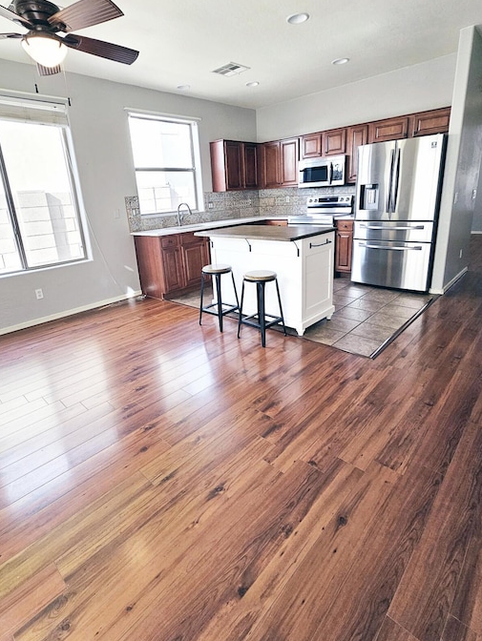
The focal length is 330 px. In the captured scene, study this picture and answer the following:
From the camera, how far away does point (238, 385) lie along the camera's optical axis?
8.23 feet

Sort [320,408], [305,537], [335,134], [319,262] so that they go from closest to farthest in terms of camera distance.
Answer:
[305,537]
[320,408]
[319,262]
[335,134]

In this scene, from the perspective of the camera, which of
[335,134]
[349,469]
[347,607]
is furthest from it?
[335,134]

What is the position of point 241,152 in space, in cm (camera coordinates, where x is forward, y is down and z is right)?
(555, -297, -1)

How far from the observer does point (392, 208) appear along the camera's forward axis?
400cm

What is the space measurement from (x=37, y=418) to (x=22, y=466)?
446 mm

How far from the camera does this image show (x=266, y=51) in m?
3.34

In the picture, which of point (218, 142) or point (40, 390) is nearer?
point (40, 390)

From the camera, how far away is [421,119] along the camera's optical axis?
13.5ft

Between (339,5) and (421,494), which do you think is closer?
(421,494)

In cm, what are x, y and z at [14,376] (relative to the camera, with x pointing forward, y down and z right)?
(280, 46, -194)

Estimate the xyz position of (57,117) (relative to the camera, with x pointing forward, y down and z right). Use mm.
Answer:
(3533, -2370, -2139)

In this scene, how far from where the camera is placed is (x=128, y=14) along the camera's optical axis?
96.5 inches

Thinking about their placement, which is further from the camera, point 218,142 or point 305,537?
point 218,142

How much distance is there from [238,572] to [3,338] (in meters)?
3.51

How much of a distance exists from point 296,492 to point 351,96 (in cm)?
543

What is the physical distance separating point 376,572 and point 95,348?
275 centimetres

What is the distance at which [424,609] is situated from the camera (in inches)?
48.9

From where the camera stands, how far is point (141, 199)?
4.64 meters

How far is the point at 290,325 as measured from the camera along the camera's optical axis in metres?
3.29

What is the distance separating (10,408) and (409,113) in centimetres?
551

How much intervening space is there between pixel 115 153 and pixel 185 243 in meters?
1.50

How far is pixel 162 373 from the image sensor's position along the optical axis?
273 centimetres
